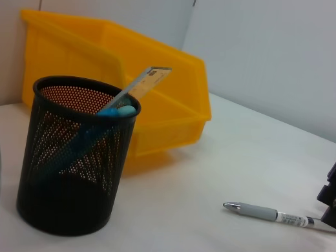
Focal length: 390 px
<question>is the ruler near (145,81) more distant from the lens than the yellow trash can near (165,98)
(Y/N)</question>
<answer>N</answer>
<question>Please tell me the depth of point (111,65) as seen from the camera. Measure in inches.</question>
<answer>15.1 in</answer>
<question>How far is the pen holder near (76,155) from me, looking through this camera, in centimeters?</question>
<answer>28.1 cm</answer>
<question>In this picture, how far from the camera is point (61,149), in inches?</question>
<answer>11.0 in</answer>
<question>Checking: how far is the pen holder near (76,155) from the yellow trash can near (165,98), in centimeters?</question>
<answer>23.9 cm</answer>
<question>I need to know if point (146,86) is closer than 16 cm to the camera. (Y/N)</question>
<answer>N</answer>
